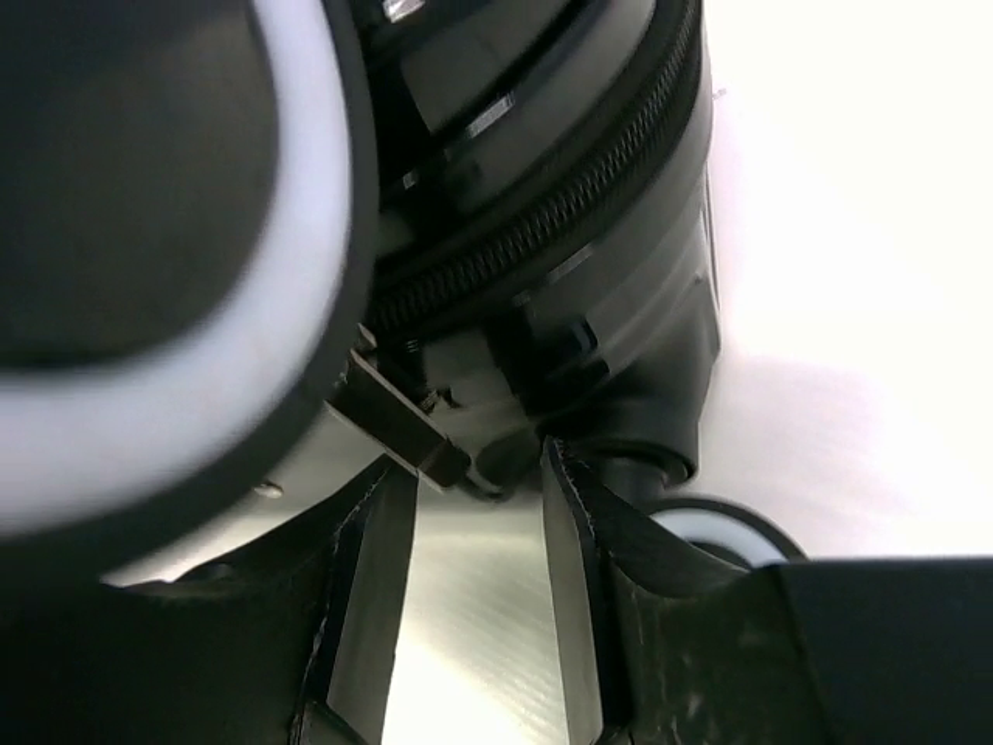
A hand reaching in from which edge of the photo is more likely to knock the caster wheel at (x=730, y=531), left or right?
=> Right
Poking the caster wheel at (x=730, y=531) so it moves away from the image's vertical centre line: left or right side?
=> Left
